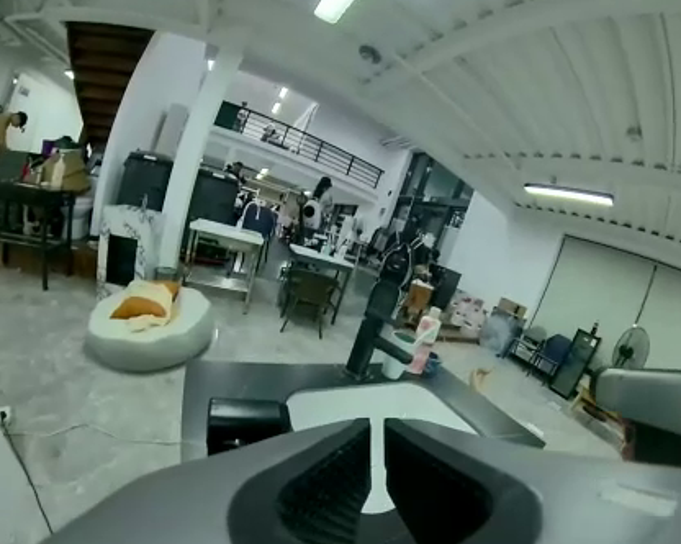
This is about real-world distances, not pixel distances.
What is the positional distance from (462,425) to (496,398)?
2604 millimetres

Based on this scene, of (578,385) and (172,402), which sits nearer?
(172,402)

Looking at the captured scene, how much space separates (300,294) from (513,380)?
3.29m

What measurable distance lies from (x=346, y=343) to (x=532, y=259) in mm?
4173

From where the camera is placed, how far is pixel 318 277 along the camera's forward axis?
2.44m

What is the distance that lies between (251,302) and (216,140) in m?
7.27

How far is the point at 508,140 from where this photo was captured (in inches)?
99.99

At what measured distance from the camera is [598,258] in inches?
119.36

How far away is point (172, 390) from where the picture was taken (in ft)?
4.08

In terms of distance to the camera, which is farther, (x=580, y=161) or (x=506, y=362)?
(x=506, y=362)

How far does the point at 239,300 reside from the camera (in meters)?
2.85

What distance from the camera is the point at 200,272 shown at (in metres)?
2.60

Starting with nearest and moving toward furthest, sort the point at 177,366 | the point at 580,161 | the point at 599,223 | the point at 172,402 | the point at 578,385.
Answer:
1. the point at 172,402
2. the point at 177,366
3. the point at 580,161
4. the point at 578,385
5. the point at 599,223

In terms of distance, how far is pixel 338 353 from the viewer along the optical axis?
7.686ft

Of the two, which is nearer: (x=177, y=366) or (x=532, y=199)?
(x=177, y=366)

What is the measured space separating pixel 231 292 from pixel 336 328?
1380 mm

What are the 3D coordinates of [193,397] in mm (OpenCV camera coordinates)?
(-268, 213, 382)

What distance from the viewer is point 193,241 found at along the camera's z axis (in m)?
2.59

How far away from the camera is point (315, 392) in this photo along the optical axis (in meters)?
0.51

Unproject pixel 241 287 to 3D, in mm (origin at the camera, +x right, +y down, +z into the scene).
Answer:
(-1082, 155, 2655)

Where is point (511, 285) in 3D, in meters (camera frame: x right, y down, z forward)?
(3.473, 0.215, 4.300)

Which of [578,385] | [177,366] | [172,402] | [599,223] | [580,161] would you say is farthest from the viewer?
[599,223]

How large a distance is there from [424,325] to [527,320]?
15.197ft
